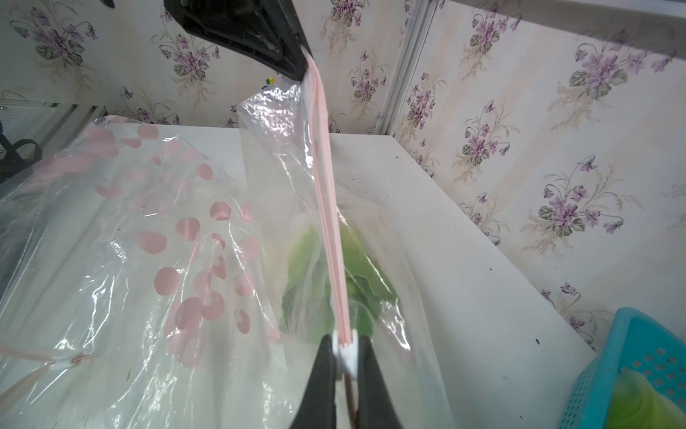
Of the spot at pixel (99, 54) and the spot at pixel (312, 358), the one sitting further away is the spot at pixel (99, 54).
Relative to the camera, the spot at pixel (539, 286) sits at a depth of 47.1 centimetres.
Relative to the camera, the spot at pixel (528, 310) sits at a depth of 40.0 centimetres.
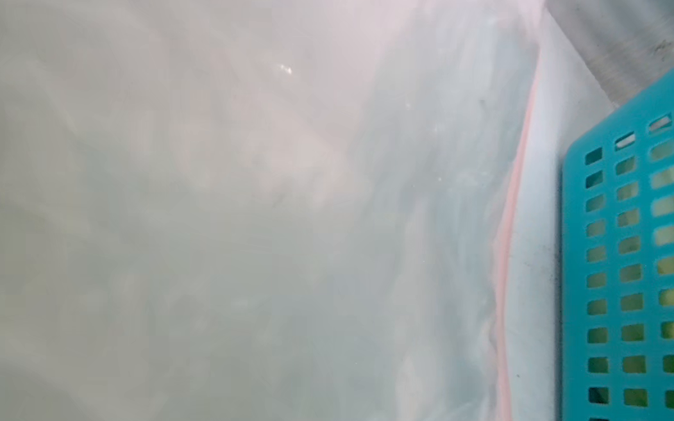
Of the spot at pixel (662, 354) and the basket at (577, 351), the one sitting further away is the basket at (577, 351).
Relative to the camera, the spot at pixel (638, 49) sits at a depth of 28.5 centimetres.
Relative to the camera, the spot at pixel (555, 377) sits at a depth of 17.8 centimetres.
